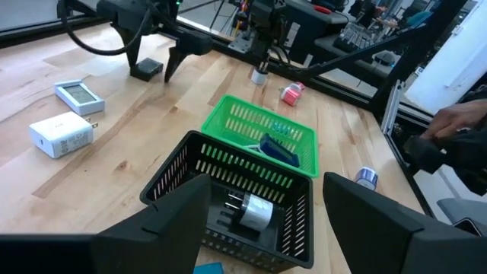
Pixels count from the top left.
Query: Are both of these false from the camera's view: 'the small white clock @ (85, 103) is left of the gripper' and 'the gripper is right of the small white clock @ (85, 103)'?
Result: no
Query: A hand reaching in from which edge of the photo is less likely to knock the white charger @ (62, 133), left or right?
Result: right
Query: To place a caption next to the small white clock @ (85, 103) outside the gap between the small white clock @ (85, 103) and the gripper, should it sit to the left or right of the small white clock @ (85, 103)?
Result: left
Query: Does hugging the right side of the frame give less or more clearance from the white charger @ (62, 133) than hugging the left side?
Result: more
